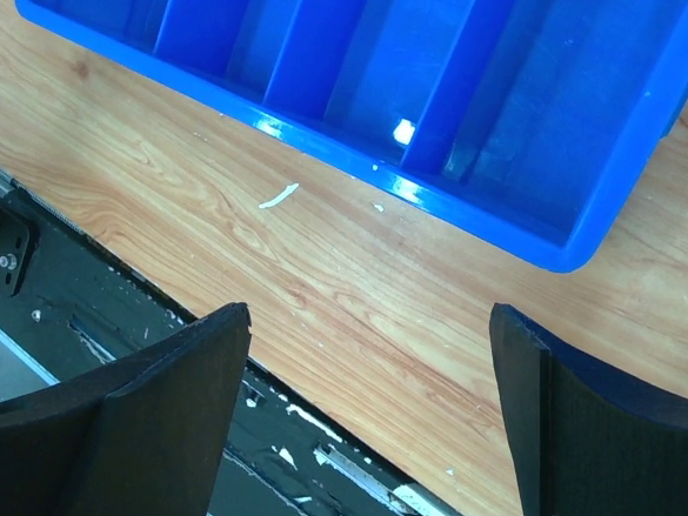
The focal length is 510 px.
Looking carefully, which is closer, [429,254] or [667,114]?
[667,114]

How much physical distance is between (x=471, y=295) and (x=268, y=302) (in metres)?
0.139

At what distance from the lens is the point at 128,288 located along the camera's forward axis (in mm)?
407

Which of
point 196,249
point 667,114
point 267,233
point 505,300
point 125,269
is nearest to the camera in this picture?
point 667,114

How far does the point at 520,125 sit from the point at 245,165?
18.2 cm

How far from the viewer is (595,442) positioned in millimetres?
71

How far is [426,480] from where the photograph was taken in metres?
0.307

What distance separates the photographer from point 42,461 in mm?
66

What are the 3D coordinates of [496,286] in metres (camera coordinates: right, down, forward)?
(0.086, 0.016, 0.276)

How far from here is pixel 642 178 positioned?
0.780 feet

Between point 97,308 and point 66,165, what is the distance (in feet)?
0.392

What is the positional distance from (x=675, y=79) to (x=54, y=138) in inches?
17.45

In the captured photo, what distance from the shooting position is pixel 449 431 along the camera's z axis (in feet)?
0.976

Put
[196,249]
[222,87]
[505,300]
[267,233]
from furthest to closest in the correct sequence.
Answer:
[196,249], [267,233], [505,300], [222,87]

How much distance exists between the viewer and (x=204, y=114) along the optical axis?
1.179ft

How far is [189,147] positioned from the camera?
36.8cm

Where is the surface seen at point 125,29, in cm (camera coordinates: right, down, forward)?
(-14.9, -15.7, 35.6)

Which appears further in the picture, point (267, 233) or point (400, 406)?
point (267, 233)

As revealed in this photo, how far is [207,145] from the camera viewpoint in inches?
14.18

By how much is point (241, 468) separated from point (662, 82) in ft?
1.131

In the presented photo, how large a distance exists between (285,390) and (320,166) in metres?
0.155

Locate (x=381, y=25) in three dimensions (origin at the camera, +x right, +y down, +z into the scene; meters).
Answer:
(0.022, -0.135, 0.289)

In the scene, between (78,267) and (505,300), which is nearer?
(505,300)
